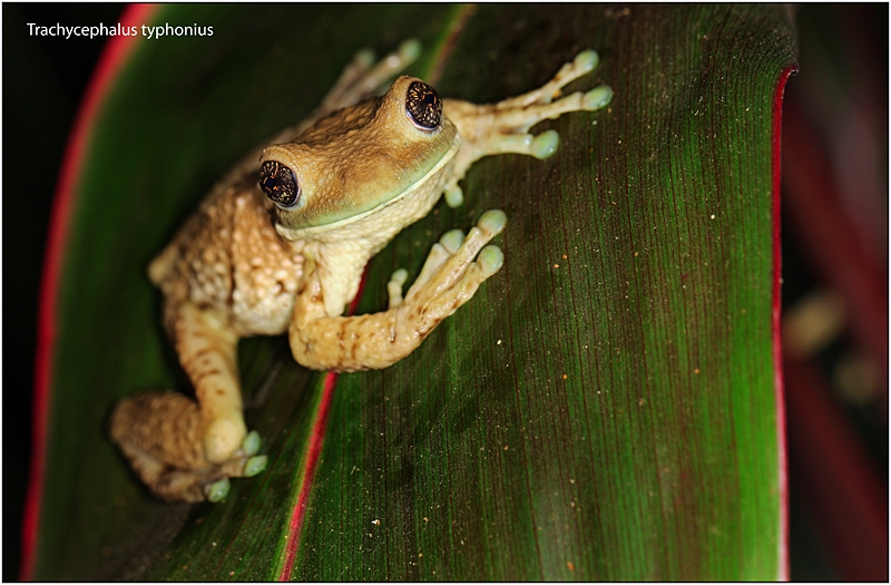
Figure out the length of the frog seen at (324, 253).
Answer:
Estimated 9 cm.
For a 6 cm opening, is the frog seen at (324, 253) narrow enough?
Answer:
Yes
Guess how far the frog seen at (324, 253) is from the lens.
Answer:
About 13 cm.
